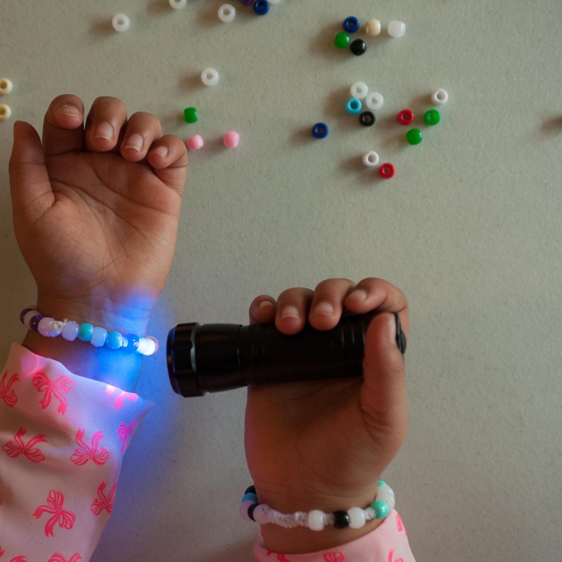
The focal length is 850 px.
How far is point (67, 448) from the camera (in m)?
0.360
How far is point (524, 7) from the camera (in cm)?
41.5
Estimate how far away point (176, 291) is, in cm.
41.8
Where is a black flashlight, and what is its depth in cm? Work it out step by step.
Pixel: (264, 354)
Edge pixels: (165, 361), (405, 342)
Span in pixels = √((405 - 165)² + (361 - 342)²) = 241 px
Physical span ≈ 9.5 cm
Distance = focal length · physical span / span in pixels = 850 · 9.5 / 241 = 33.5 cm
